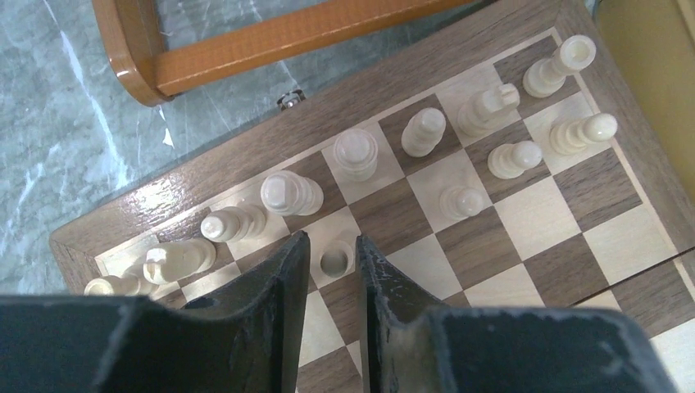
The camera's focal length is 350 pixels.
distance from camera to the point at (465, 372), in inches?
The point at (465, 372) sits about 1.2 inches away.
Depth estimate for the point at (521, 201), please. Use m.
Estimated at 0.166 meters.
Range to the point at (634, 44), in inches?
Close to 6.5 inches.
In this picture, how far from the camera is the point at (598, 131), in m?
0.139 meters or so.
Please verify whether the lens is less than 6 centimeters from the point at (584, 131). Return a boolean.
False
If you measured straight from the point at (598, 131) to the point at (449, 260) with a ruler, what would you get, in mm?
81 millimeters
